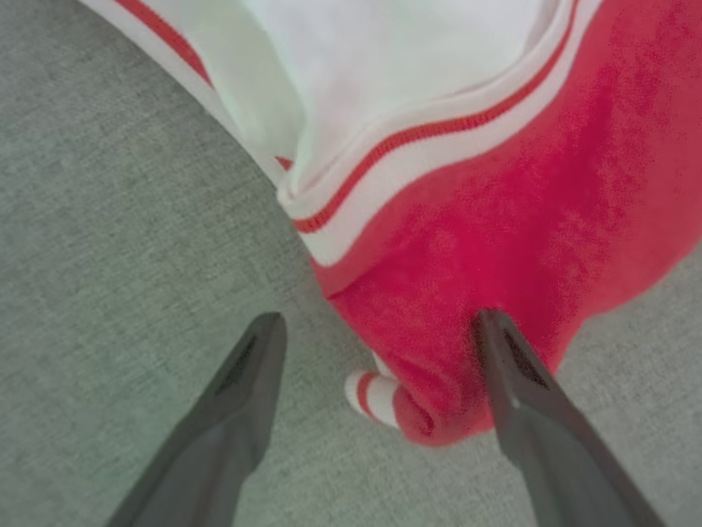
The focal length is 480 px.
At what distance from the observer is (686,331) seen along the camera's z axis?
15.5 cm

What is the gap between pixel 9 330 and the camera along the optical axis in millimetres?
140

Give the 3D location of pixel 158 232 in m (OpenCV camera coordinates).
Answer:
(-0.054, -0.009, 0.138)

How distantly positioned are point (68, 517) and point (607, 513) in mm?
150

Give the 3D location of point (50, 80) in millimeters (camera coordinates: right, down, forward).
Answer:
(-82, -50, 134)

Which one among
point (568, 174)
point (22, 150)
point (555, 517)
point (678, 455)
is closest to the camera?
point (555, 517)

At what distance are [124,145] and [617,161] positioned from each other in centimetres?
13.0

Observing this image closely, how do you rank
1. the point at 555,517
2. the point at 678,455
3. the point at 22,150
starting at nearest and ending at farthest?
the point at 555,517 → the point at 22,150 → the point at 678,455

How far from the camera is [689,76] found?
108 millimetres

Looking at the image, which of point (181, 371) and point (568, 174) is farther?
point (181, 371)

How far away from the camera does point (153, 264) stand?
0.457ft

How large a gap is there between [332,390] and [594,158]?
9.7 cm

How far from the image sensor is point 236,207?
0.454 feet

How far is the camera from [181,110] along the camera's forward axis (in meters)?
0.135

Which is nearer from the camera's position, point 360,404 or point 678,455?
point 360,404

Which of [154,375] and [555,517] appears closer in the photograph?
[555,517]

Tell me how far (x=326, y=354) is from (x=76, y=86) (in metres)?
0.102

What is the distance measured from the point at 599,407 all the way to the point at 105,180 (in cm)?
16.9

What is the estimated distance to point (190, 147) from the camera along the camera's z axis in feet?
0.447

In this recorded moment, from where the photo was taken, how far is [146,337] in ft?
0.464

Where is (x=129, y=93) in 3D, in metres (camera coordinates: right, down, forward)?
(-0.061, -0.047, 0.135)

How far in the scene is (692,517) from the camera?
6.77 inches

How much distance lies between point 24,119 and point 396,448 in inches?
5.59
